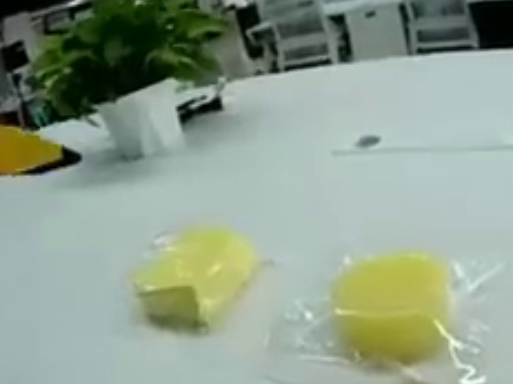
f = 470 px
Would you say the yellow rectangular silicone block seen at (192, 283) is farther from the viewer than the potted plant, or closer to the viewer? -> closer
If the potted plant were slid to the yellow rectangular silicone block seen at (192, 283), which way would it move in the image, down or up? -> down
Quick one: the yellow rectangular silicone block seen at (192, 283) wider than 6.2 in? -> no
For horizontal centring in the photo, must the potted plant travel left or right? -> right
